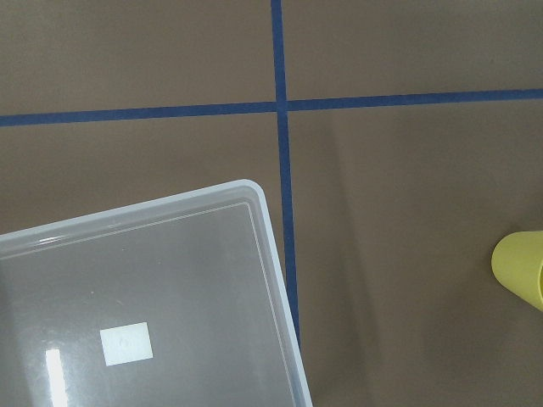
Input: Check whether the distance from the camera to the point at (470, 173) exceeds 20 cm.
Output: yes
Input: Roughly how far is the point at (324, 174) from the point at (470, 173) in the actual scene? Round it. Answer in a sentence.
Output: I'd say 14 cm.
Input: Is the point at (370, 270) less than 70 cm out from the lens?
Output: yes
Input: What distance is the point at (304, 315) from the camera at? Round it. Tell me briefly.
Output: 38 cm, roughly.
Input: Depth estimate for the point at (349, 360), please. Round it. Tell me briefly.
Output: 38 cm from the camera.
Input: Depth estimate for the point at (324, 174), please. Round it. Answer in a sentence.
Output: It's about 38 cm away.
